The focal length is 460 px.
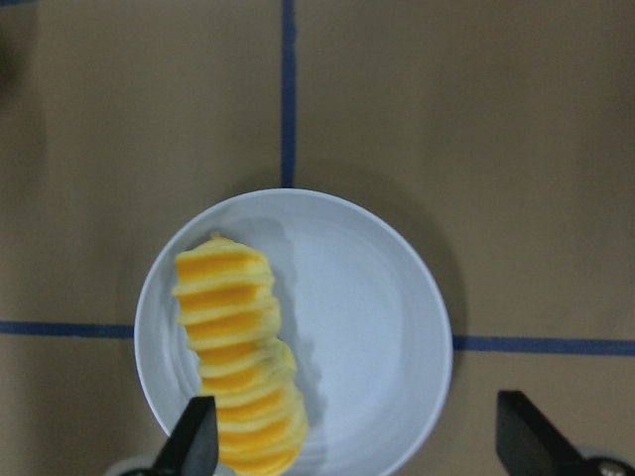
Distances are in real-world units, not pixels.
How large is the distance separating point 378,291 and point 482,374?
85 mm

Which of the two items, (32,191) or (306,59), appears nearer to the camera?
(306,59)

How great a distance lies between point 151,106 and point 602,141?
28.7 cm

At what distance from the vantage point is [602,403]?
28.4 cm

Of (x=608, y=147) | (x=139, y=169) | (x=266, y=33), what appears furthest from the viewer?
(x=139, y=169)

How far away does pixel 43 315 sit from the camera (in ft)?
1.12

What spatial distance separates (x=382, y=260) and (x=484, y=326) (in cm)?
7.8

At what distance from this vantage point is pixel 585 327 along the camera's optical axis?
28.2 centimetres

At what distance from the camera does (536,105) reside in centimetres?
27.5

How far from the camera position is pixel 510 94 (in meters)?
0.28

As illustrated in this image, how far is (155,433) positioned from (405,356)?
0.19 meters

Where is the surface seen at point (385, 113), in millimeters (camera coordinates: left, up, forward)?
(-41, 78, 290)

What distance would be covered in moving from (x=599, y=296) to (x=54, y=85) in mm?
387

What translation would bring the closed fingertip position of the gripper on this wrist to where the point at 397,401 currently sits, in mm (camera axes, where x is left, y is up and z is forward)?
(-38, -47, 136)

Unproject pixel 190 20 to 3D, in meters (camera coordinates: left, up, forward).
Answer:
(0.085, 0.144, 0.304)

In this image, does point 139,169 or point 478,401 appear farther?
point 139,169

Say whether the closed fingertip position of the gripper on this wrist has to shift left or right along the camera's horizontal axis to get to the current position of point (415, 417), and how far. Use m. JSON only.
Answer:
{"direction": "right", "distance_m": 0.047}

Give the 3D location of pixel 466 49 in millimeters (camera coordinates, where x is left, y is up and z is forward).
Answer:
(-89, 114, 279)

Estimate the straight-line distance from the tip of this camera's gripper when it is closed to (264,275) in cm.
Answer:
13.8

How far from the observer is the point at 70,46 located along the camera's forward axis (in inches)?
12.59

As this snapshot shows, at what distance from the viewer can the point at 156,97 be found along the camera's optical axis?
31.3 centimetres

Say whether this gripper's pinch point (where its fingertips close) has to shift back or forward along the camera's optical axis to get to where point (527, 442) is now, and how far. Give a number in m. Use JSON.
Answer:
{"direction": "back", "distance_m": 0.036}

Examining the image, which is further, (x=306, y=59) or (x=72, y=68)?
(x=72, y=68)

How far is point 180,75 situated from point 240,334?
0.18m

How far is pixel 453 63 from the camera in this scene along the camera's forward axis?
0.28 metres

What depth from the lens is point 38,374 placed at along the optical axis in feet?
1.14

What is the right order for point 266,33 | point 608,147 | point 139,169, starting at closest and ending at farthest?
point 608,147, point 266,33, point 139,169
